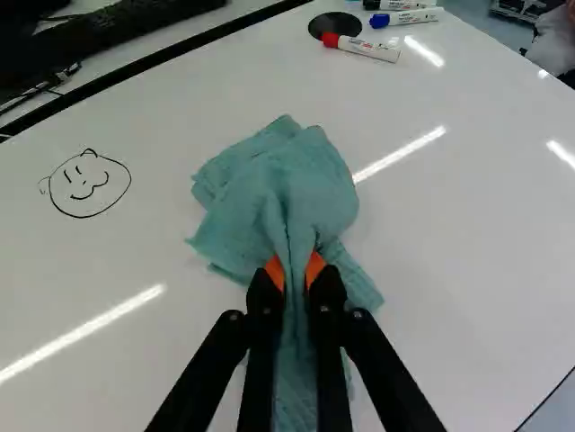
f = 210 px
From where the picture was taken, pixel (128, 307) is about 20 centimeters away.
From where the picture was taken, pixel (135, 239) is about 23 centimeters away.
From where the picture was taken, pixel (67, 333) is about 20 centimeters away.
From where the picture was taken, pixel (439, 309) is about 19 centimeters away.
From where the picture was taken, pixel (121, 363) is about 18 centimeters away.
